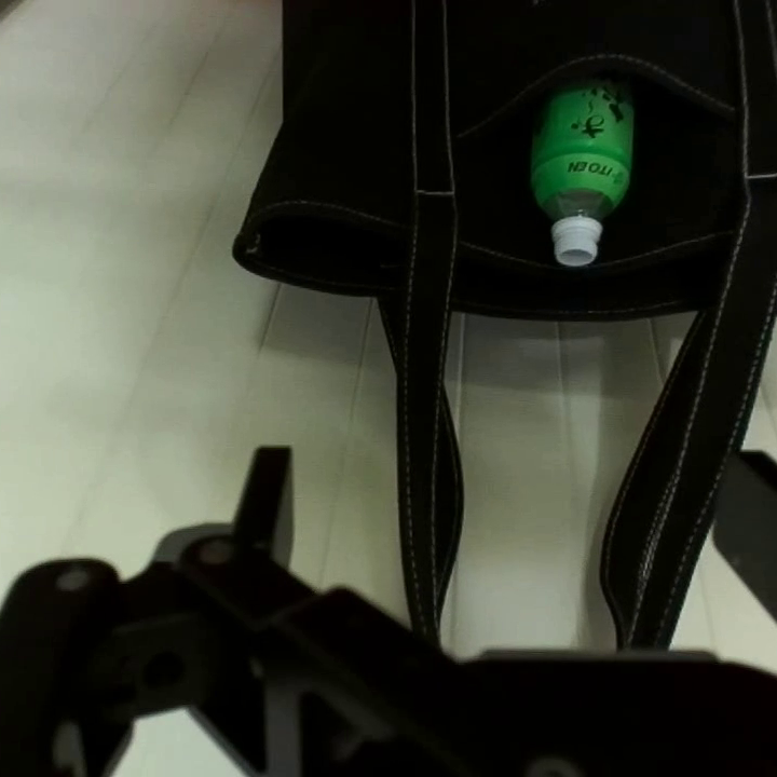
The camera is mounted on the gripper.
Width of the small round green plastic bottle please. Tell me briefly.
0.06 meters or so.
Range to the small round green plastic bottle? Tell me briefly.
The small round green plastic bottle sits about 0.50 meters away.
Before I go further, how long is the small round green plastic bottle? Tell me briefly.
0.12 meters, roughly.
